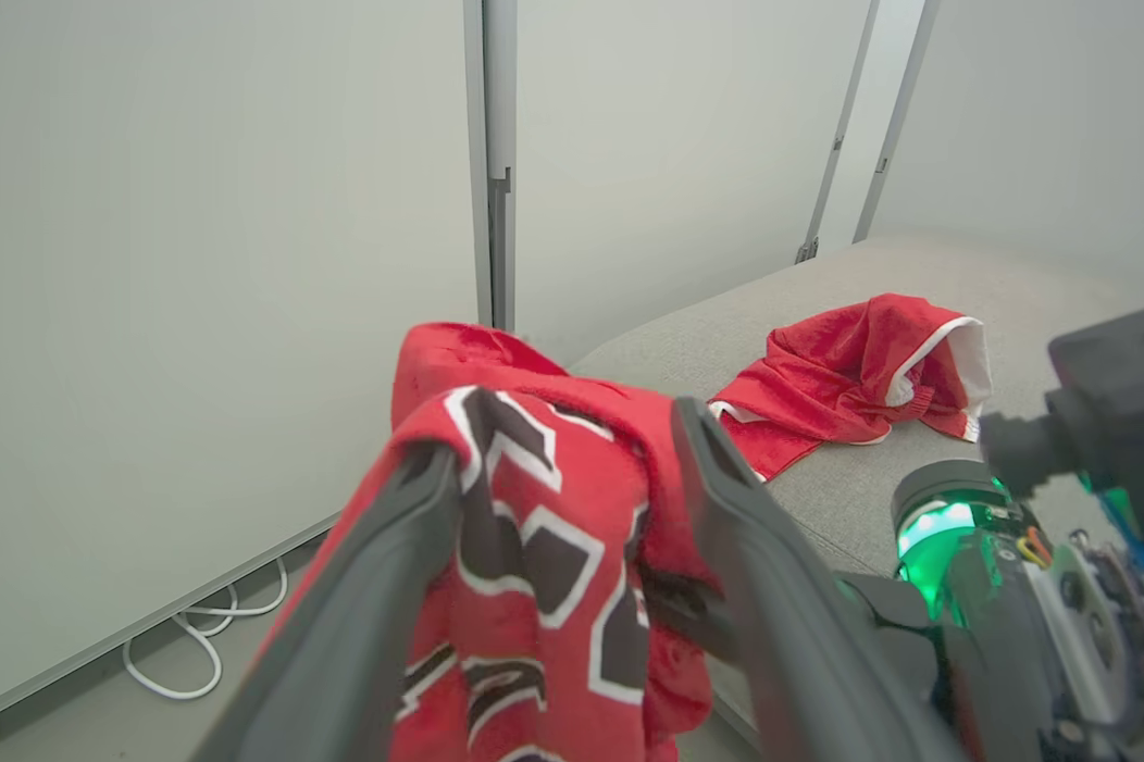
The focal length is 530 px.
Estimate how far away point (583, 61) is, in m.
0.727
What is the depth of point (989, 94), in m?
1.100
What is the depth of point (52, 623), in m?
0.511
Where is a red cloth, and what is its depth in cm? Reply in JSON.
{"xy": [880, 362], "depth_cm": 43.5}
